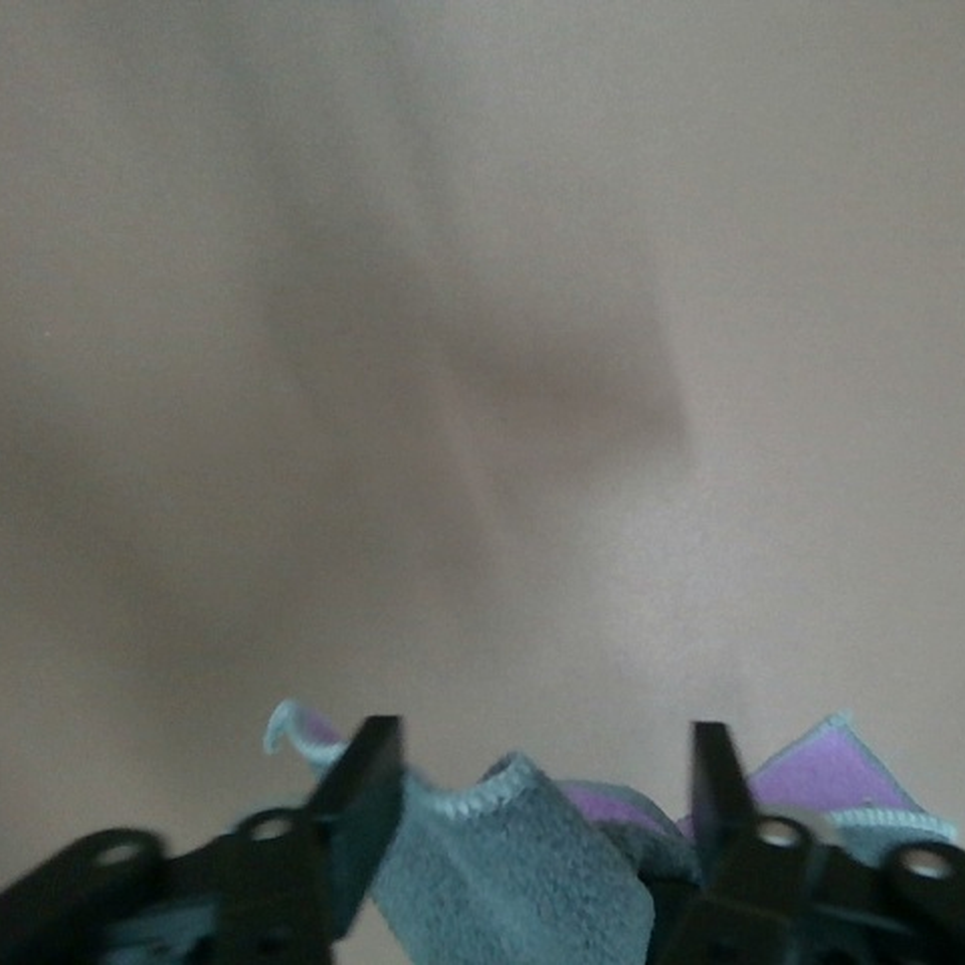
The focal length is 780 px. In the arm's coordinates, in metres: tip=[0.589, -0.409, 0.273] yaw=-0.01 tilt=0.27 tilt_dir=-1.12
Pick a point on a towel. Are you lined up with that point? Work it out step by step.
Towel: at (529, 873)
Going straight down, the gripper lands at: (546, 785)
Gap right in the picture ≈ -0.005 m
Gap up in the picture ≈ -0.006 m
Picture right, in the arm's axes = (cos(yaw), sin(yaw)) = (cos(-0.01), sin(-0.01)) = (1.000, -0.010)
Picture up, in the arm's axes = (-sin(yaw), cos(yaw)) = (0.010, 1.000)
Move = gap right · picture right + gap up · picture up = -0.005 · (1.000, -0.010) + (-0.006) · (0.010, 1.000) = (-0.005, -0.006) m
Target = tip + move = (0.589, -0.409) + (-0.005, -0.006) = (0.584, -0.415) m
Length of the move = √((-0.005)² + (-0.006)²) = 0.008 m
Lined up (within 0.02 m)? 0.008 < 0.02, so yes
